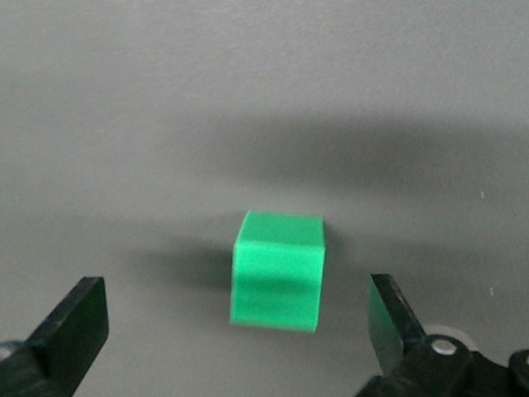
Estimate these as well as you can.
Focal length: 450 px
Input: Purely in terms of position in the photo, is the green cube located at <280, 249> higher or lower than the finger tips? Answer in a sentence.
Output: The green cube located at <280, 249> is higher in the photo.
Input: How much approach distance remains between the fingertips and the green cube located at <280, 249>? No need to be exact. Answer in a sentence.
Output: Depth-wise, along the approach, the green cube located at <280, 249> lies in front of the fingers by 1 centimetre.
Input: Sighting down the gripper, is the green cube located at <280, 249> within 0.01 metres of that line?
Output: no
